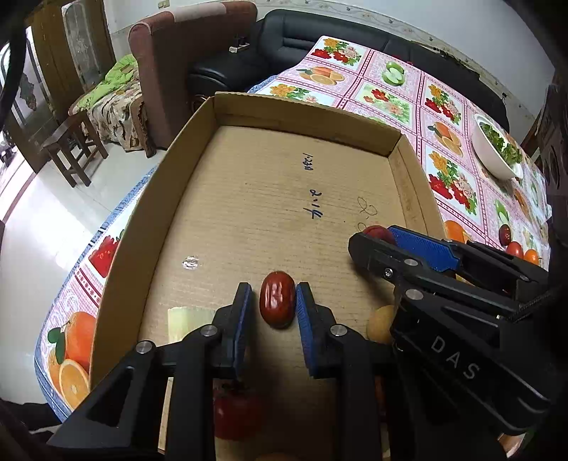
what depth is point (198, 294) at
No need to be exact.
From where the picture was taken, point (198, 294) is about 13cm away.

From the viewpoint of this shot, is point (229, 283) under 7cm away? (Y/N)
N

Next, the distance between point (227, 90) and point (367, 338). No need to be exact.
Point (227, 90) and point (367, 338) are 118cm apart.

